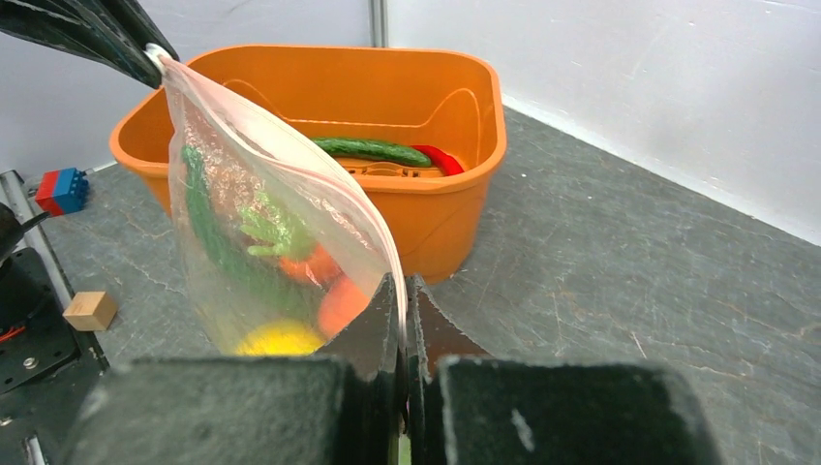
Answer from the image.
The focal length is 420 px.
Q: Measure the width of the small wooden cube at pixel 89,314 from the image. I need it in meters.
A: 0.042
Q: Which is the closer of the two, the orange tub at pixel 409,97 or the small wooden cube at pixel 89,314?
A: small wooden cube
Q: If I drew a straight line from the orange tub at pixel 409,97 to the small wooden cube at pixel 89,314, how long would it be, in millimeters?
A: 448
